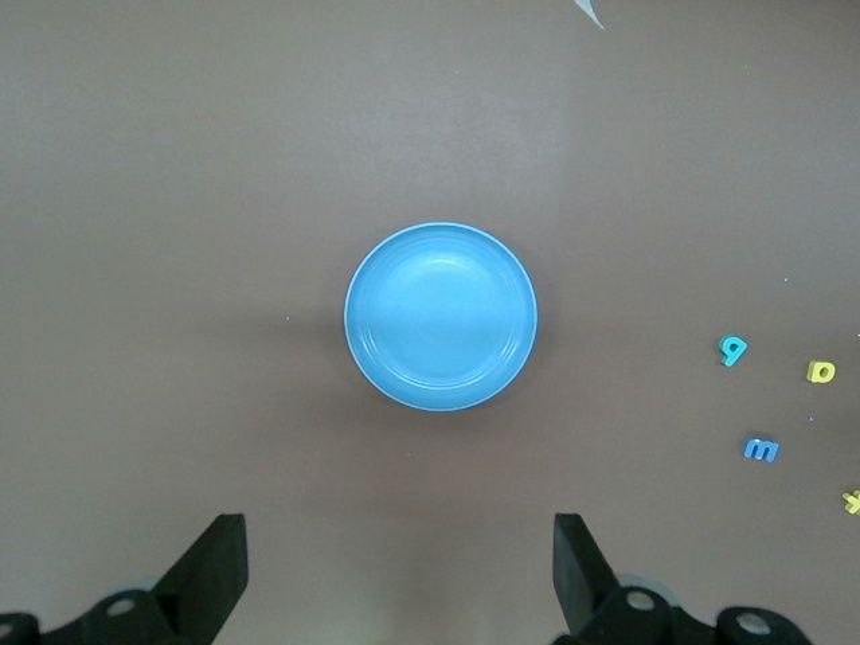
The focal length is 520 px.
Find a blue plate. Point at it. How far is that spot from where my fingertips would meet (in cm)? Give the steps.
Where the fingertips would meet: at (401, 525), depth ≈ 16.4 cm
Blue plate: at (440, 312), depth ≈ 55.3 cm
Ahead = object depth - fingertip depth = 55.3 - 16.4 = 38.9 cm
Right of the fingertips ≈ 1.7 cm
Down from the fingertips ≈ -7.9 cm
Straight-line distance = √(ahead² + right² + down²) = √(38.9² + 1.7² + (-7.9)²) = 39.7 cm
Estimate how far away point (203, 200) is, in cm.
53.0
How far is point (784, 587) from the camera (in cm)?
64.0
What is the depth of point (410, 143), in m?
0.523
